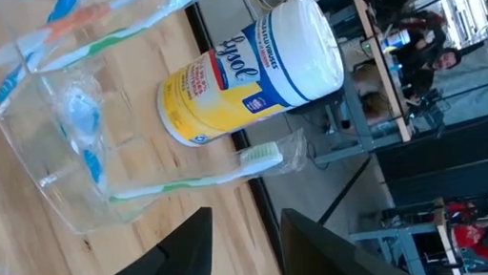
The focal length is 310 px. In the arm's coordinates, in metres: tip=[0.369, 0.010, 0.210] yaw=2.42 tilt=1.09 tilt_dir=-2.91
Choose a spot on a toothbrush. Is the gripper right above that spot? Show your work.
Toothbrush: at (262, 157)
Going straight down, the gripper lands at: (22, 272)
Error right in the picture ≈ 0.075 m
Error up in the picture ≈ 0.068 m
Picture right, in the arm's axes = (cos(yaw), sin(yaw)) = (cos(2.42), sin(2.42)) = (-0.751, 0.661)
Picture up, in the arm's axes = (-sin(yaw), cos(yaw)) = (-0.661, -0.751)
Move = error right × picture right + error up × picture up = 0.075 × (-0.751, 0.661) + 0.068 × (-0.661, -0.751) = (-0.101, -0.001) m
New position = tip + move = (0.369, 0.010) + (-0.101, -0.001) = (0.268, 0.009) m
Distance to move = √((-0.101)² + (-0.001)²) = 0.101 m
Lined up (within 0.02 m)? 0.101 ≥ 0.02, so no
